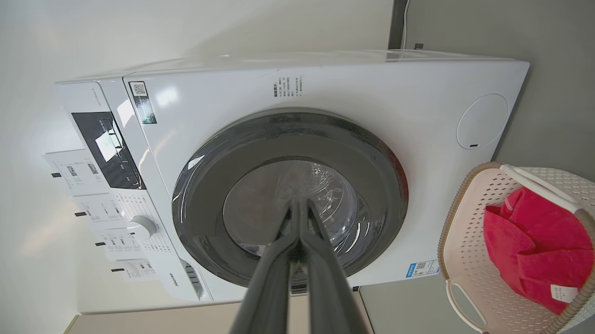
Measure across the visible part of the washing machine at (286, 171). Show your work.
Actual size ≈ 78.9 cm
Edges: (111, 188), (493, 153)
Apparent size = √((493 − 111)² + (188 − 153)²) = 384 px
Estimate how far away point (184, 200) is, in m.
0.422
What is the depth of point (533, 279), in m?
0.334
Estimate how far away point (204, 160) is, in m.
0.379
